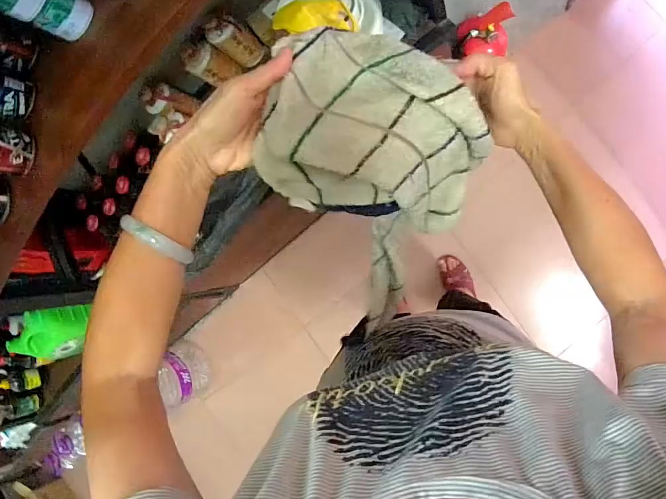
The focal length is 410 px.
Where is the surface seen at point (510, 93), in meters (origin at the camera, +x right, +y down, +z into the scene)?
(0.153, -0.134, 0.311)

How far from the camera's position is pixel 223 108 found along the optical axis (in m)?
0.284

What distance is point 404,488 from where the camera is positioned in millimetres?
198

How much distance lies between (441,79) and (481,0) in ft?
2.269

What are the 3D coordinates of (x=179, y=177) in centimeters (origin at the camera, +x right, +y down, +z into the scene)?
(-12.0, -5.5, 30.0)

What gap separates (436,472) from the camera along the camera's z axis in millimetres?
202

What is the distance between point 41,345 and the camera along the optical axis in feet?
3.189

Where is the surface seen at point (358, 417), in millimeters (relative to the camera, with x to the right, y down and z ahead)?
(17, 119, 273)

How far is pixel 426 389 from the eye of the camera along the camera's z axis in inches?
11.21

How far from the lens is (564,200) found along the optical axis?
12.78 inches

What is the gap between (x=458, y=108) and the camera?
1.048ft

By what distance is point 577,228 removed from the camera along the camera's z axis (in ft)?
1.035

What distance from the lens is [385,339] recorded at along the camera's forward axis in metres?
0.444
